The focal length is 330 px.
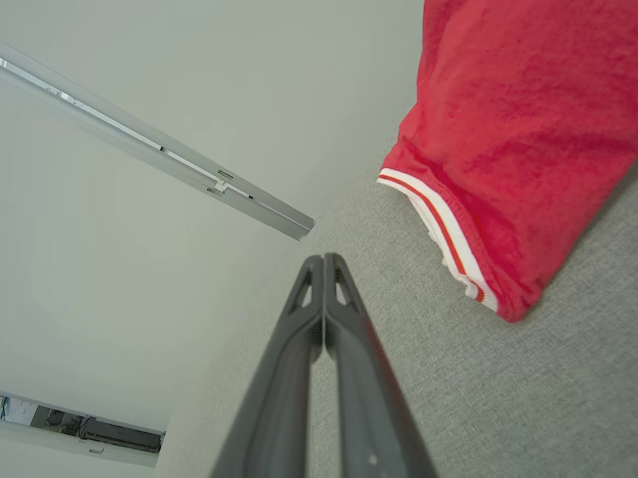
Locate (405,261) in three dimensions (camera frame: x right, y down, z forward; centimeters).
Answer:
(6.8, 1.8, 25.9)

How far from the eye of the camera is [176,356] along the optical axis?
1.047 m

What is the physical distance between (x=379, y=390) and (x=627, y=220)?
16.1cm

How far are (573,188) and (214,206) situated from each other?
748mm

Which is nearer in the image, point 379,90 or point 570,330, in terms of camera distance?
point 570,330

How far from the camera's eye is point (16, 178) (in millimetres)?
711

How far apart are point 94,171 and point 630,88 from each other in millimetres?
876

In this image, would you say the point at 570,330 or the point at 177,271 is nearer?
the point at 570,330

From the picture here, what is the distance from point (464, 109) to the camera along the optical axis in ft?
0.654

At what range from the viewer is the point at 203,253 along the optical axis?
0.865 metres

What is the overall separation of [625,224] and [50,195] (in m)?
0.974

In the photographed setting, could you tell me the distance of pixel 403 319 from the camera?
0.768ft

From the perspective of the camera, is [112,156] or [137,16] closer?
[137,16]

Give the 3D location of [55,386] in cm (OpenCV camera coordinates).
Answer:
(-89.4, 50.1, 106.4)

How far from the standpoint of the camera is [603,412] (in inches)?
5.09

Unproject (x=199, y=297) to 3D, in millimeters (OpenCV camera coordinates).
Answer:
(-346, 170, 938)

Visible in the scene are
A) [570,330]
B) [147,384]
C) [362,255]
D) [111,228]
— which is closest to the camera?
[570,330]

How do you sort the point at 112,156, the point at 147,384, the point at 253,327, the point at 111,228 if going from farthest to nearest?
1. the point at 147,384
2. the point at 111,228
3. the point at 112,156
4. the point at 253,327

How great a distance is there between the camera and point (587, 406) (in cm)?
13.4

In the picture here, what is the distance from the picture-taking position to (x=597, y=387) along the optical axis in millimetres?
134

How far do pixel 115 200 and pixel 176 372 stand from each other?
631mm

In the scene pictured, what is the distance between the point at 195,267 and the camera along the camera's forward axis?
34.82 inches

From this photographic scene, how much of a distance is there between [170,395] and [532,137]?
1.313m
